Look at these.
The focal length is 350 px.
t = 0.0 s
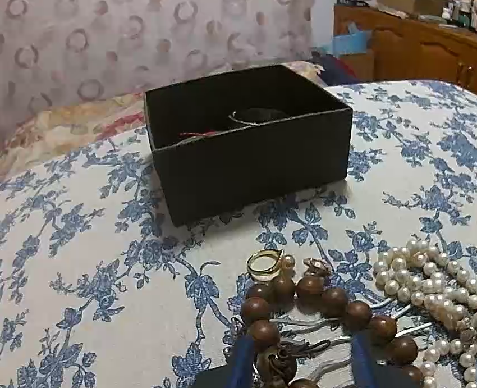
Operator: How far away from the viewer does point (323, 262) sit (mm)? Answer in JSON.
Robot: {"answer_mm": 169}
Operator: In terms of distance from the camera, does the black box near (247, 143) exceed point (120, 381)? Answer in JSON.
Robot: {"answer": true}
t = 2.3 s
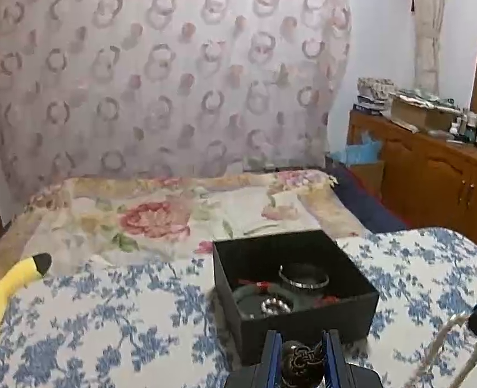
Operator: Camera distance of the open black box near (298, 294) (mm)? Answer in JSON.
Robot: {"answer_mm": 346}
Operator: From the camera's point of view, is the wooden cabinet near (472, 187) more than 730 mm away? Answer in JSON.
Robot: {"answer": true}
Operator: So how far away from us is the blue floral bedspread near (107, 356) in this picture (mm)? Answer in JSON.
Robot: {"answer_mm": 280}
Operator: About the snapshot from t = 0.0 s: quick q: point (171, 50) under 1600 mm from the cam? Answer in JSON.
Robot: {"answer": false}
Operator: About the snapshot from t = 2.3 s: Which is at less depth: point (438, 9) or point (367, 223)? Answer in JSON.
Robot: {"answer": "point (367, 223)"}
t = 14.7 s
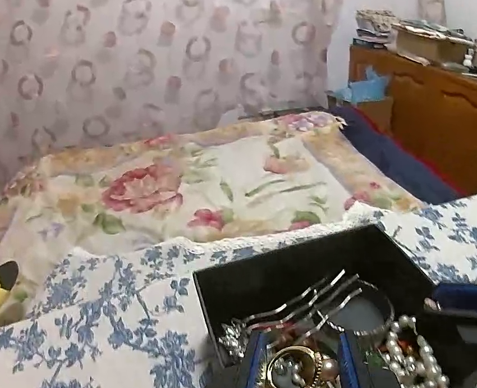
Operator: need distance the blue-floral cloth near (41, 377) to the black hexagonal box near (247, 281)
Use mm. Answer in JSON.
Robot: {"answer_mm": 176}
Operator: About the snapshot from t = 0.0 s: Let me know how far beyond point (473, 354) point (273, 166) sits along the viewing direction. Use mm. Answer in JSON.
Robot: {"answer_mm": 99}
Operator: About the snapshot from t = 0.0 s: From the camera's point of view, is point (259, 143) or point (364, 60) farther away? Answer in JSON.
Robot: {"answer": "point (364, 60)"}
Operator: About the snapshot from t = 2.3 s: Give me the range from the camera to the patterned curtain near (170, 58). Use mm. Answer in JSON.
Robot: {"answer_mm": 1964}
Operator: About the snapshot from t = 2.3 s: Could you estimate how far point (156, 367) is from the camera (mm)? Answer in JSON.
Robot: {"answer_mm": 271}
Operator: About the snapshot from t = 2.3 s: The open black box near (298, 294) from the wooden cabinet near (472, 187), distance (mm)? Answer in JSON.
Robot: {"answer_mm": 1406}
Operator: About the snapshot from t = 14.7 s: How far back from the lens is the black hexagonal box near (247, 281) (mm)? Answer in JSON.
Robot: {"answer_mm": 212}
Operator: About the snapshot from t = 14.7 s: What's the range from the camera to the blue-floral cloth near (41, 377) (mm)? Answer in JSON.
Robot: {"answer_mm": 203}
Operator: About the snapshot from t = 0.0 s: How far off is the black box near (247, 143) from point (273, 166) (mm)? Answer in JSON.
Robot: {"answer_mm": 26}
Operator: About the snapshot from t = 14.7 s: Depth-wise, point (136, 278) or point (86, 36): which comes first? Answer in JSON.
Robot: {"answer": "point (136, 278)"}
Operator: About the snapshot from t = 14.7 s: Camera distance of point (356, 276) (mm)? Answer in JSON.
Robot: {"answer_mm": 232}
